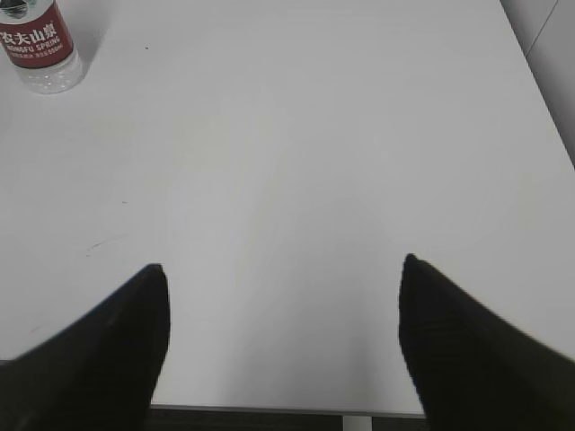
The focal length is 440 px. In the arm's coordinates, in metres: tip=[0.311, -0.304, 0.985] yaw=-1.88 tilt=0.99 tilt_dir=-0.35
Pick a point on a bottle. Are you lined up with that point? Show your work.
Bottle: pixel (38, 49)
Going straight down, the gripper lands at: (262, 402)
Offset right in the picture ~ -0.205 m
Offset up in the picture ~ 0.289 m
Picture right, in the arm's axes = (cos(yaw), sin(yaw)) = (cos(-1.88), sin(-1.88)) = (-0.304, -0.953)
Picture up, in the arm's axes = (-sin(yaw), cos(yaw)) = (0.953, -0.304)
Move = offset right * picture right + offset up * picture up = -0.205 * (-0.304, -0.953) + 0.289 * (0.953, -0.304) = (0.338, 0.108) m
Target = tip + move = (0.311, -0.304) + (0.338, 0.108) = (0.649, -0.196) m
Length of the move = sqrt(0.338**2 + 0.108**2) = 0.355 m
Lined up (within 0.02 m)? 0.355 >= 0.02, so no
